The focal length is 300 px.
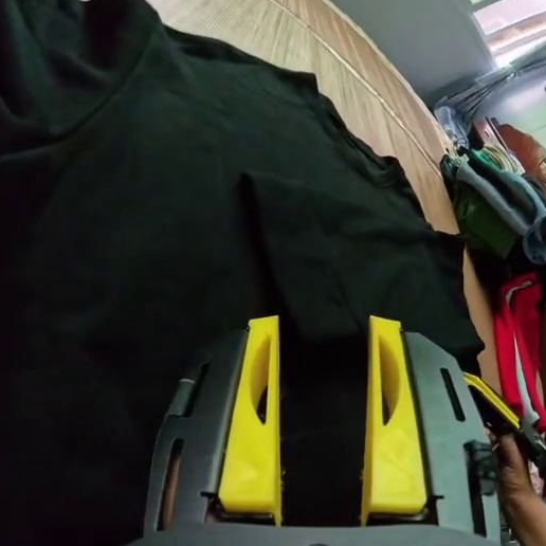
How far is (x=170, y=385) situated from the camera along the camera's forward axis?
0.18m

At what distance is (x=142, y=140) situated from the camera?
24.6 centimetres

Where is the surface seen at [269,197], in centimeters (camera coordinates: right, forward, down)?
(-0.5, 31.1, -7.9)

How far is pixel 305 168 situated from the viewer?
40.7cm

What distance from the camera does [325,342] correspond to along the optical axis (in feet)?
0.86

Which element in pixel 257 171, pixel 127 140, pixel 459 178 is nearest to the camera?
pixel 127 140

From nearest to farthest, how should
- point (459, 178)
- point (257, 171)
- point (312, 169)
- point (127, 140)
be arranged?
point (127, 140) < point (257, 171) < point (312, 169) < point (459, 178)

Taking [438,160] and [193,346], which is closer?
[193,346]

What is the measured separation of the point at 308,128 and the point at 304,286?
30.1 centimetres

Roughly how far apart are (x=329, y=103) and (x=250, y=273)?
44.9 cm

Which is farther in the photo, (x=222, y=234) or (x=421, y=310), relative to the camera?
(x=421, y=310)

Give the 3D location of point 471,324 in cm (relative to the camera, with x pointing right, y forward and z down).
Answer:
(49.8, 63.5, 11.5)

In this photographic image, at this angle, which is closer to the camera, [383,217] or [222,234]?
[222,234]

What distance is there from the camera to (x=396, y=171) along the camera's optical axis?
0.66m

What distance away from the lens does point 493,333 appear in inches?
39.58

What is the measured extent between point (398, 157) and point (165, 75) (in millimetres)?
716

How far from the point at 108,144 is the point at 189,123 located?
101mm

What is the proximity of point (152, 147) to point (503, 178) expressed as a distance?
1.41 metres

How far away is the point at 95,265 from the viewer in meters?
0.18

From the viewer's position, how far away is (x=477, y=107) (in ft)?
8.20

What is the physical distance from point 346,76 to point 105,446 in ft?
3.28

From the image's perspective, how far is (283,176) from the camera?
36.6 centimetres

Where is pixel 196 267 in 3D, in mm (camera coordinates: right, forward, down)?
(-61, 235, -6)
